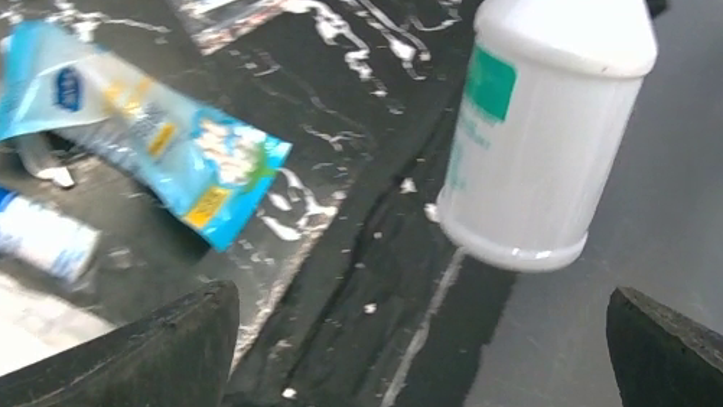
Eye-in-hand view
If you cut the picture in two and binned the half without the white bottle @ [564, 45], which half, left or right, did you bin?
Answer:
left
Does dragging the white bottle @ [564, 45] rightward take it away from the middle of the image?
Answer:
yes
